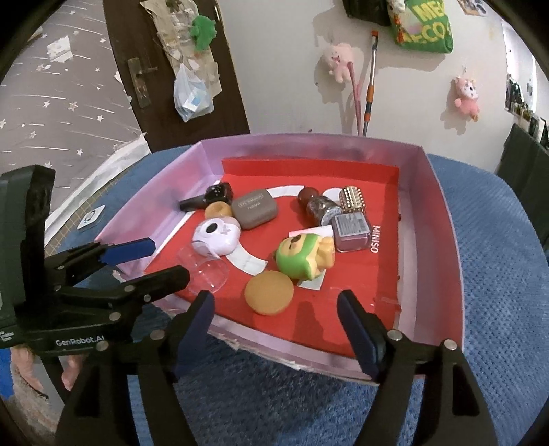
> In this image, is the amber lid at pixel (269, 292) narrower than 5.2 cm?
yes
> How far into the scene is the amber lid at pixel (269, 292), counting from the camera? Roughly is fine. Use a full sentence.
The range from the camera to the amber lid at pixel (269, 292) is 16 cm.
> distance camera the tray at pixel (439, 240)
Roughly is fine. Use a full sentence.
The depth at the tray at pixel (439, 240) is 12 cm.
